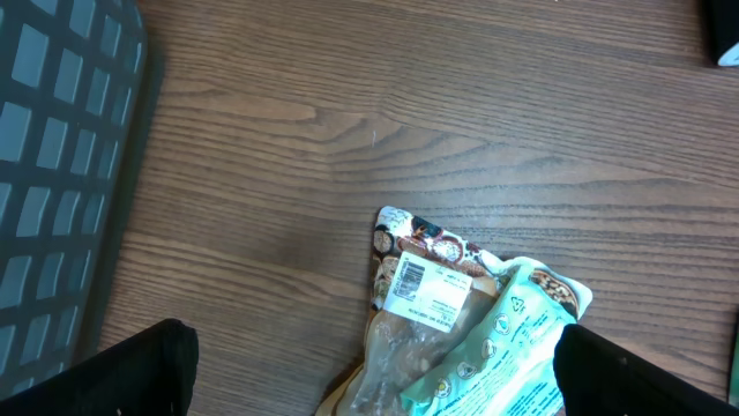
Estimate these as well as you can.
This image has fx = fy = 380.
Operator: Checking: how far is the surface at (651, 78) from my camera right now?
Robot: Approx. 10.9 inches.
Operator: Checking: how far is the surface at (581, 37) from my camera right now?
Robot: Approx. 11.1 inches.
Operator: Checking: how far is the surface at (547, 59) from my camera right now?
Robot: Approx. 11.1 inches.
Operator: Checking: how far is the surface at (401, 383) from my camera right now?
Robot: Approx. 9.1 inches.
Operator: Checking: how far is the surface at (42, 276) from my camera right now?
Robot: Approx. 7.9 inches.
